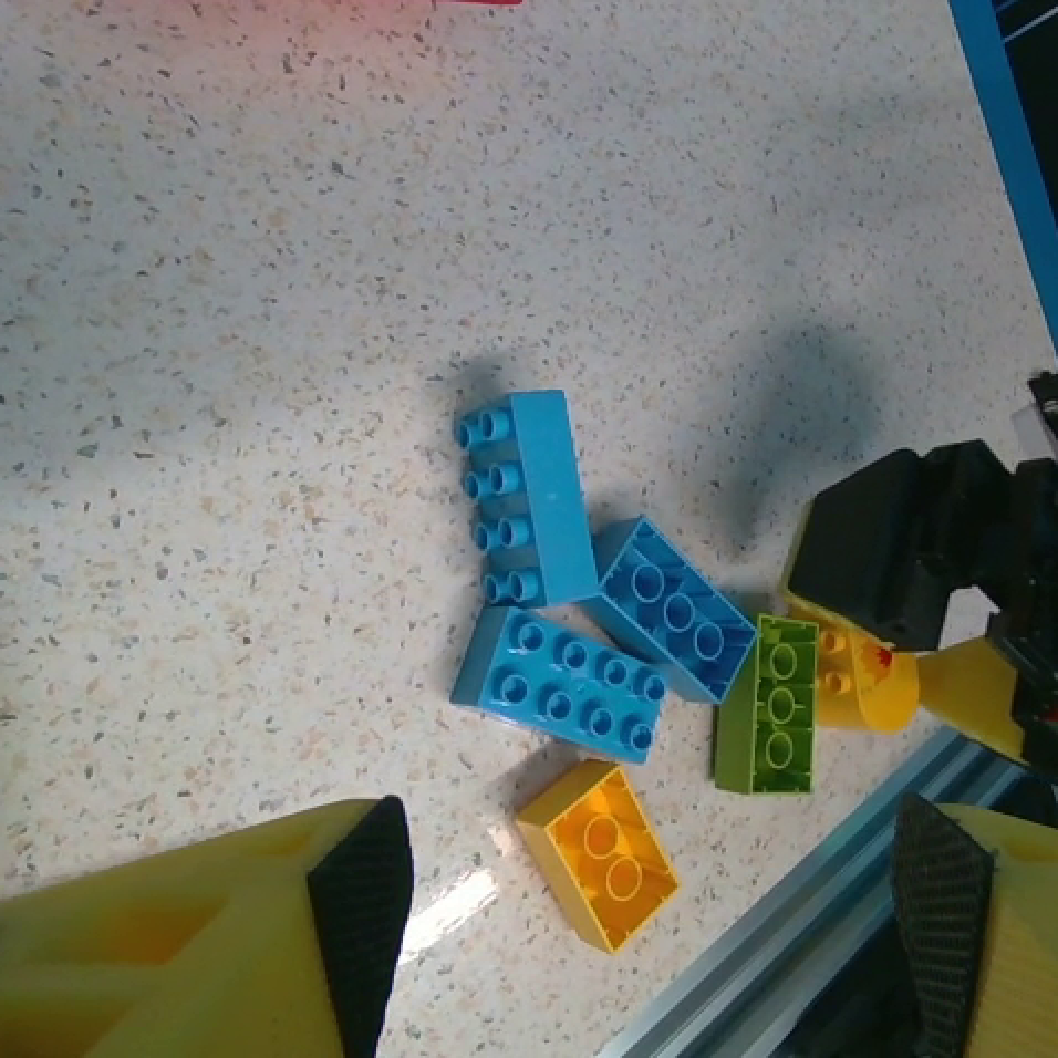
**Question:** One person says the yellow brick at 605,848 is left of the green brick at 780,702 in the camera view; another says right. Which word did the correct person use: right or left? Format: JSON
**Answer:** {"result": "left"}

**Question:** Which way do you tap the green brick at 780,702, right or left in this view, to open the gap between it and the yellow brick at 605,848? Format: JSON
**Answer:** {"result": "right"}

